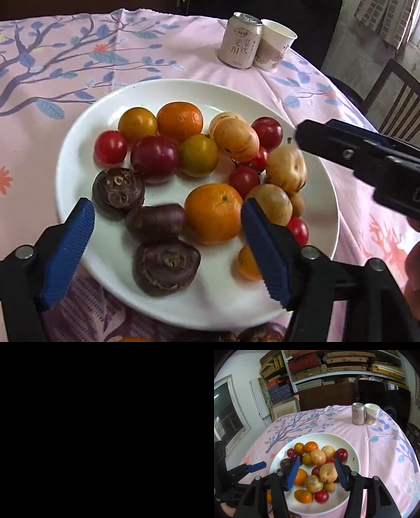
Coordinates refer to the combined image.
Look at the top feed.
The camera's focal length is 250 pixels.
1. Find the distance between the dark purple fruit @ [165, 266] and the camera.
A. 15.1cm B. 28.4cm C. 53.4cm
A
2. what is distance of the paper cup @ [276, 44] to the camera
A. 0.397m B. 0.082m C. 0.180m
A
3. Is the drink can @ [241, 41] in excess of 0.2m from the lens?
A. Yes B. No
A
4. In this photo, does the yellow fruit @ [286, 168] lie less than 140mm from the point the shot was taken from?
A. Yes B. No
B
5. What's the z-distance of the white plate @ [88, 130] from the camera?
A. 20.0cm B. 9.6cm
A
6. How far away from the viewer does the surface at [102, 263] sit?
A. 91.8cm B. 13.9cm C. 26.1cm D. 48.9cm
B
